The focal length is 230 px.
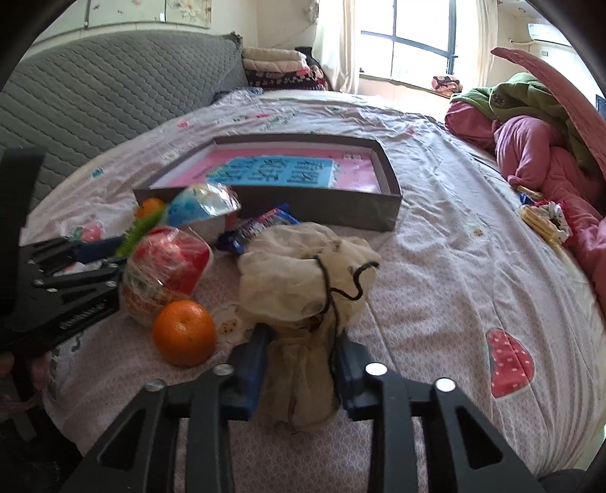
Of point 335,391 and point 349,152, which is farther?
point 349,152

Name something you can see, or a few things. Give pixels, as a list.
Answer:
- tray (390, 190)

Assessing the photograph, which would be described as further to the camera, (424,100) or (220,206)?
(424,100)

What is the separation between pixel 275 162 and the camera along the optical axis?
31.9 cm

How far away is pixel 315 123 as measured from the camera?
1.711 feet

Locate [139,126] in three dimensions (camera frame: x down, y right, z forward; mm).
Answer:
(-564, -655, 643)

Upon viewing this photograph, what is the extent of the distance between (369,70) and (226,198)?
10.528 ft

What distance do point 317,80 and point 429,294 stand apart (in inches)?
84.15

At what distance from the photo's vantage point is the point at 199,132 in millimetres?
473

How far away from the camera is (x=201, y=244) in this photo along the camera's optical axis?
0.469 feet

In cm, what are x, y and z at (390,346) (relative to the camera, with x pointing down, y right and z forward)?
(4.9, 5.4, 12.6)

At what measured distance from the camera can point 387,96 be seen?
2.08m

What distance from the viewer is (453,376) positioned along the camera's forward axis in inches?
4.25

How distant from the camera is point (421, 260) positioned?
173mm

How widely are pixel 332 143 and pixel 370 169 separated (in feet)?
0.34

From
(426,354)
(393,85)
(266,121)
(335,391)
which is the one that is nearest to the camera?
(335,391)

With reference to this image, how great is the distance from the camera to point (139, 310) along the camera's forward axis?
0.12 metres

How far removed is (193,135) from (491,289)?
630 mm
